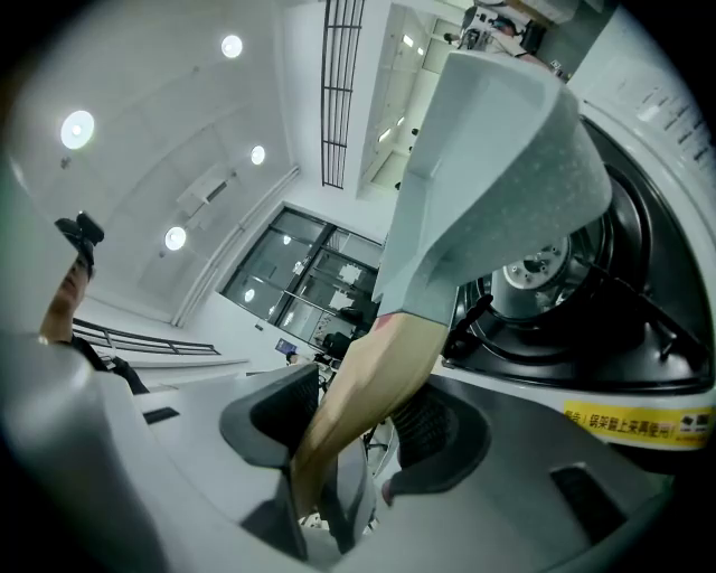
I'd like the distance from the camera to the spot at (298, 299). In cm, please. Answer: That's 435.7 centimetres.
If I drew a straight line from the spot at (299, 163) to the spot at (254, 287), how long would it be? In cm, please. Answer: About 445.7 centimetres.
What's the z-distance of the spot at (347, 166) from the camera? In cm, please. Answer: Roughly 442.5 centimetres from the viewpoint.
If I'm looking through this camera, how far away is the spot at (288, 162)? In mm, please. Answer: The depth is 5033 millimetres.
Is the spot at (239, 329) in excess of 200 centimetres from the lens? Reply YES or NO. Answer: YES
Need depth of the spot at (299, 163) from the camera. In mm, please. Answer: It's 5050 millimetres away.
